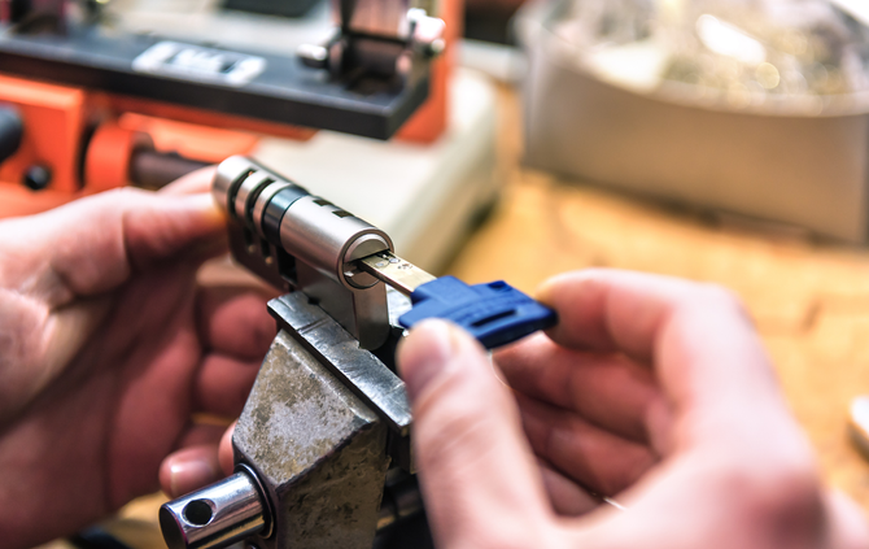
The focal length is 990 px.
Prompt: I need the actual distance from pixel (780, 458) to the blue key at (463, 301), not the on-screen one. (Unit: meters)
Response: The 3D distance between pixel (780, 458) and the blue key at (463, 301) comes to 0.070 metres.

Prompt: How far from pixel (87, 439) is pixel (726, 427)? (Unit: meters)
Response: From pixel (726, 427) to pixel (87, 439) it is 0.209 metres.

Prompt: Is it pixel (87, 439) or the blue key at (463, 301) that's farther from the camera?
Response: Of pixel (87, 439) and the blue key at (463, 301), the more distant from the viewpoint is pixel (87, 439).

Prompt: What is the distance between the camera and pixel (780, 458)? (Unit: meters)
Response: From the lens, pixel (780, 458) is about 0.172 metres away.

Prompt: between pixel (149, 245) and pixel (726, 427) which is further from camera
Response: Out of pixel (149, 245) and pixel (726, 427), the one further from the camera is pixel (149, 245).

